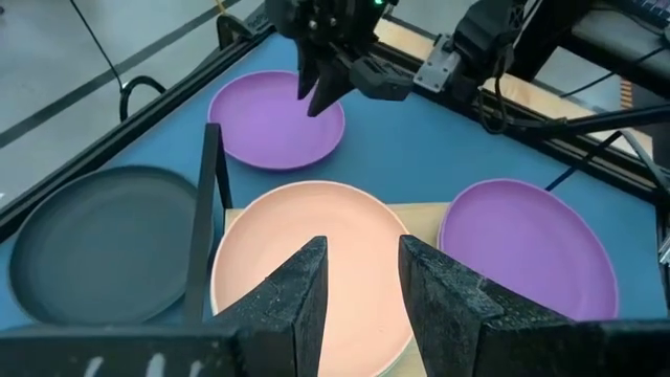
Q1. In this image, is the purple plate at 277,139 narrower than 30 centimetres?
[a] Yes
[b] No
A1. a

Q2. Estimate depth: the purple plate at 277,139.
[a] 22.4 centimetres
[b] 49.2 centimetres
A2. b

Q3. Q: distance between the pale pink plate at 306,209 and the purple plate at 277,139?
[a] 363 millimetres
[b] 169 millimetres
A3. b

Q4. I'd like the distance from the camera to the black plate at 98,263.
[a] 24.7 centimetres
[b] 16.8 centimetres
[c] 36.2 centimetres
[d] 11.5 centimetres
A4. c

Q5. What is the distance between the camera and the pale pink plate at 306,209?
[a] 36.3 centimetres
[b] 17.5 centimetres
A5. a

